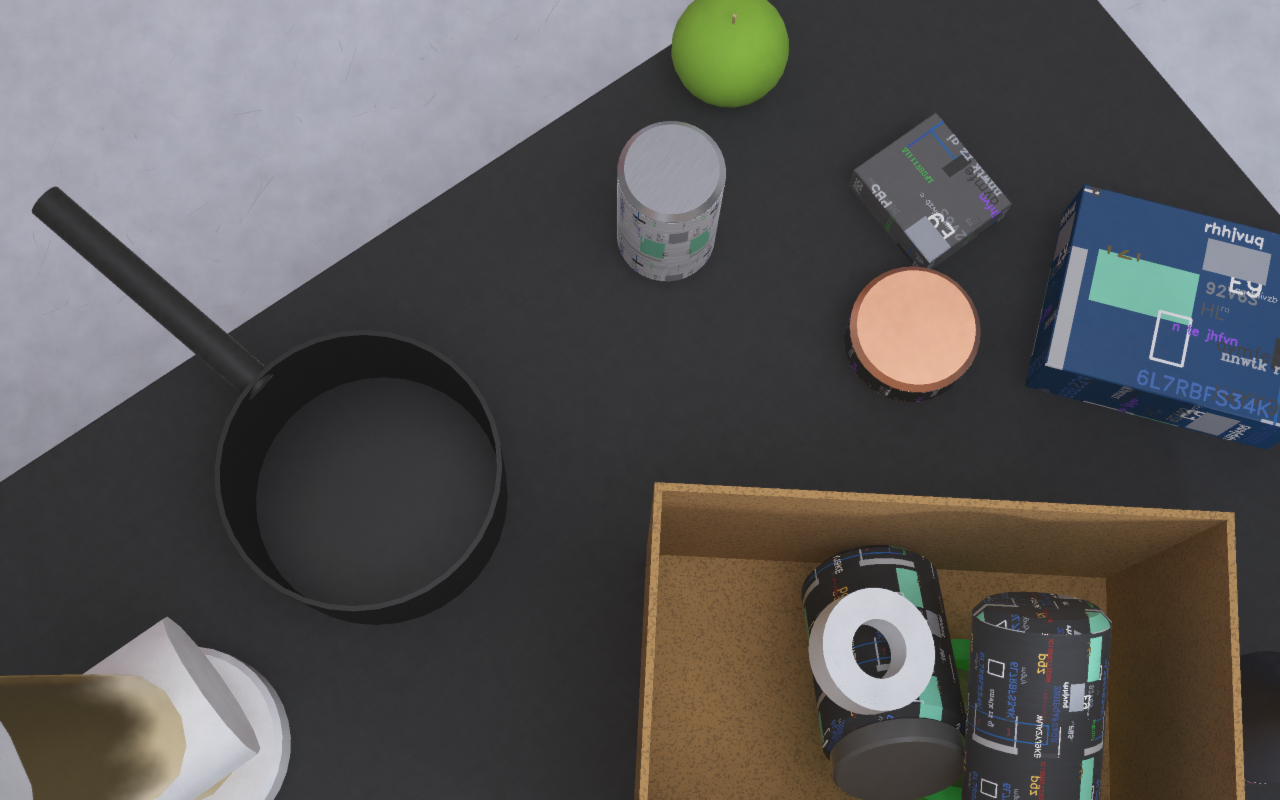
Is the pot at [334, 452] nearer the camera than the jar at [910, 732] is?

no

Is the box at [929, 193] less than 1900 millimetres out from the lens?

yes

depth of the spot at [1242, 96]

about 1808 millimetres

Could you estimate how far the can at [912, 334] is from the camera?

about 1072 millimetres

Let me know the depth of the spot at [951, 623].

about 1059 millimetres

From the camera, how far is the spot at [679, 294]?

about 1113 millimetres

